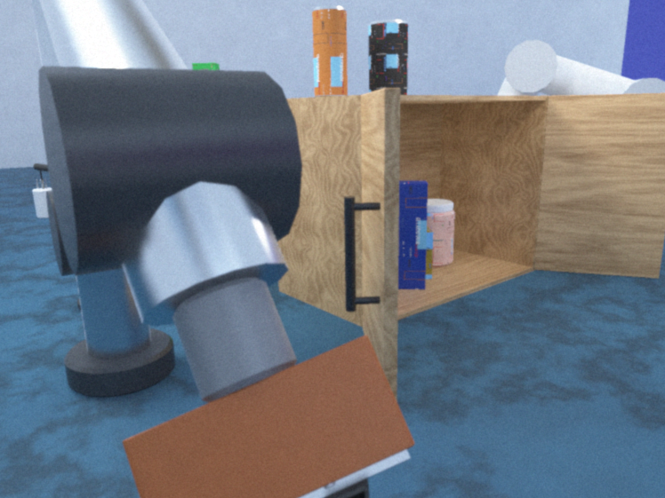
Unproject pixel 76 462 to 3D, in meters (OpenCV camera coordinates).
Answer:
(-0.230, 0.191, 0.479)

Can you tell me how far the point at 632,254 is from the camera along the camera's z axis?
3.091 feet

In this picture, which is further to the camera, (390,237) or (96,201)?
(390,237)

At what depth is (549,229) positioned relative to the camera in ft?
3.208

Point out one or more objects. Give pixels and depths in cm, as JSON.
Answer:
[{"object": "can", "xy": [388, 55], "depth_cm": 87.4}]

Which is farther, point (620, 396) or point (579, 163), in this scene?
point (579, 163)

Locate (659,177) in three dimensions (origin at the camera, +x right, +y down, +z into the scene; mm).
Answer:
(554, -122, 900)

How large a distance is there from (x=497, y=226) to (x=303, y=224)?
0.428 metres

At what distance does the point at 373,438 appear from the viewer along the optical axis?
216 millimetres

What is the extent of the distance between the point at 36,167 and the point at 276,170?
0.790 m

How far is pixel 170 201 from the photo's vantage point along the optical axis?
0.734ft

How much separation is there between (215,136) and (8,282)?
37.79 inches

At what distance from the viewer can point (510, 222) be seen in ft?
3.353

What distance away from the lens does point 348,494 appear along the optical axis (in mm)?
213

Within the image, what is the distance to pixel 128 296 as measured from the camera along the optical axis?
594mm

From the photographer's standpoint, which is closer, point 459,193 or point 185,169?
point 185,169

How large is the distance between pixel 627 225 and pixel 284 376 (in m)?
0.897

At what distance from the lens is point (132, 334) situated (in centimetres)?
60.5
